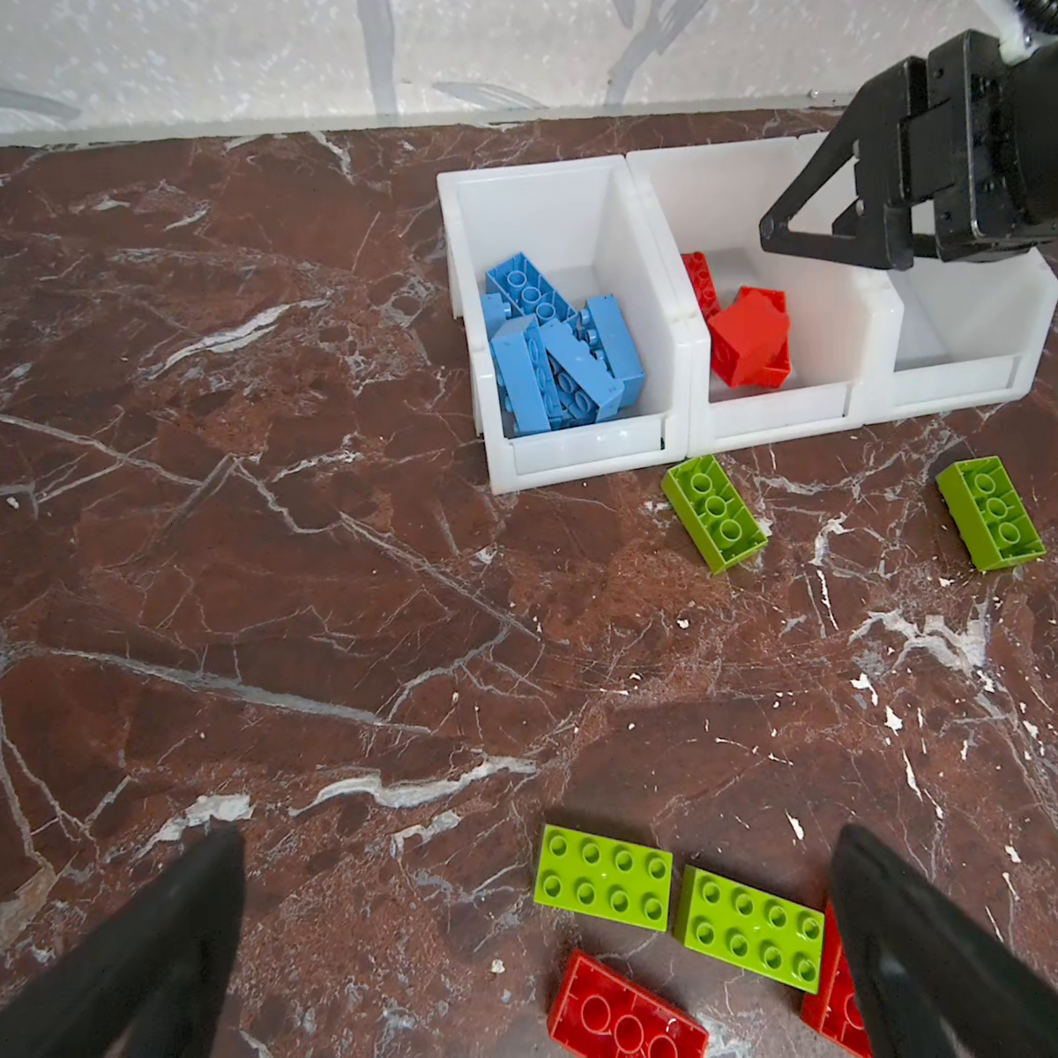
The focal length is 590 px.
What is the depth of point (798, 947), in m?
0.277
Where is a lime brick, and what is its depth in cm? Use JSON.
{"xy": [595, 875], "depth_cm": 28.2}
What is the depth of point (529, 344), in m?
0.346
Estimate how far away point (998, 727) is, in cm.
34.0
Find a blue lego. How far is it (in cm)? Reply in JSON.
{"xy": [589, 387], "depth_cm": 34.9}
